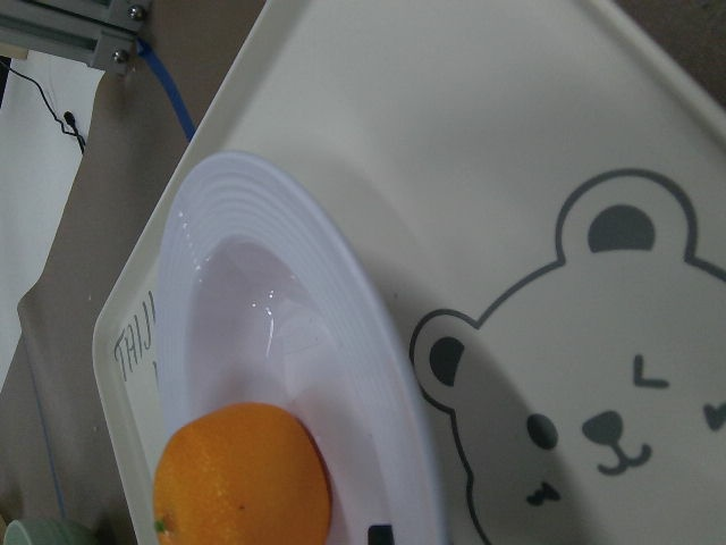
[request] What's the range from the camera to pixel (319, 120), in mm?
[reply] The depth is 227 millimeters.
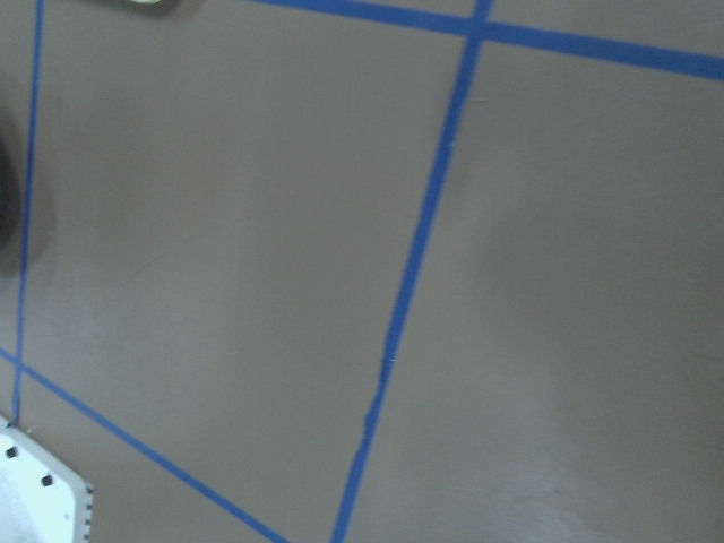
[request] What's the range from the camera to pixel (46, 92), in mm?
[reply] The depth is 468 millimeters.
